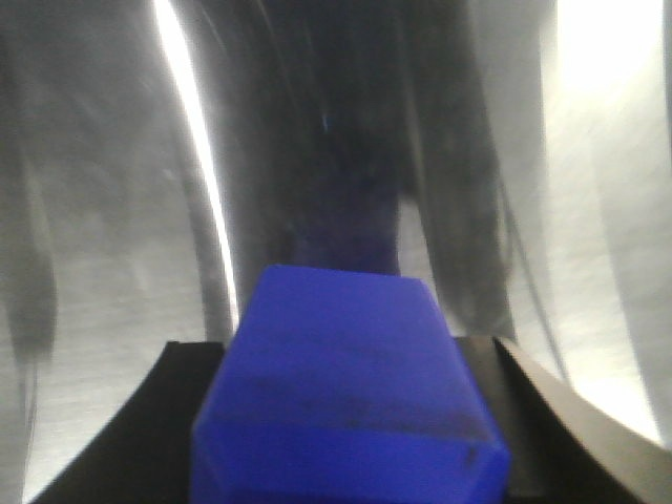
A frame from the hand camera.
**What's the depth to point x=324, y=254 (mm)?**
168 mm

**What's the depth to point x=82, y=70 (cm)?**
16.0 cm

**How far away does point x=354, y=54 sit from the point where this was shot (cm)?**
15.5 cm

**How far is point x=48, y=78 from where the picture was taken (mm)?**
161 mm

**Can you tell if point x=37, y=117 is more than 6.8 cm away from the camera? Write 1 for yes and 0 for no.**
1

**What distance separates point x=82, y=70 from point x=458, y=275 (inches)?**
5.2 in

